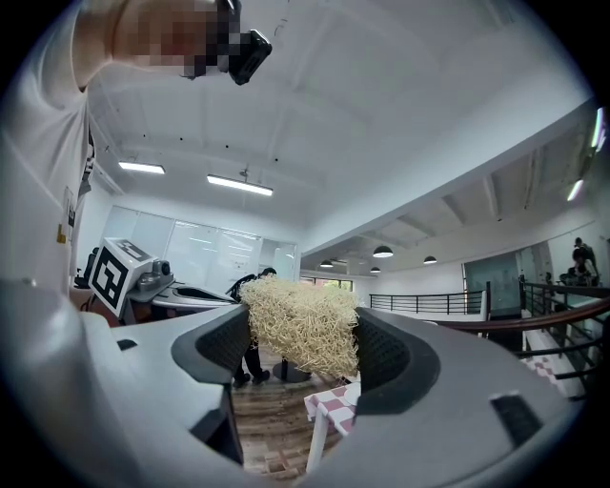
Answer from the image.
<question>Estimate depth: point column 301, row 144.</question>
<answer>8.3 ft</answer>
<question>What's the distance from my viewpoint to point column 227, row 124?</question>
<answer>6.8 ft</answer>
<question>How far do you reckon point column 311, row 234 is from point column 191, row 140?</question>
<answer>11.9 ft</answer>
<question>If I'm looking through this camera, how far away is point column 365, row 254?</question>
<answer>23.3 ft</answer>
